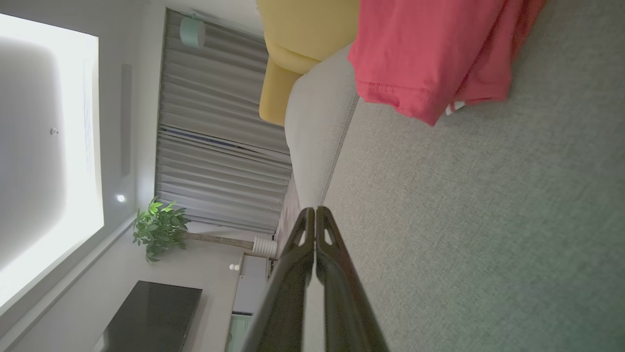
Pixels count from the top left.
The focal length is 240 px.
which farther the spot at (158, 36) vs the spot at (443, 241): The spot at (158, 36).
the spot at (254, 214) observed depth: 13.7 ft.
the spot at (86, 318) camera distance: 7.2 ft.
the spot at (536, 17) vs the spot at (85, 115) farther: The spot at (85, 115).
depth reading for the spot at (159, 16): 9.2 ft.
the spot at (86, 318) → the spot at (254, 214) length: 8.0 ft.
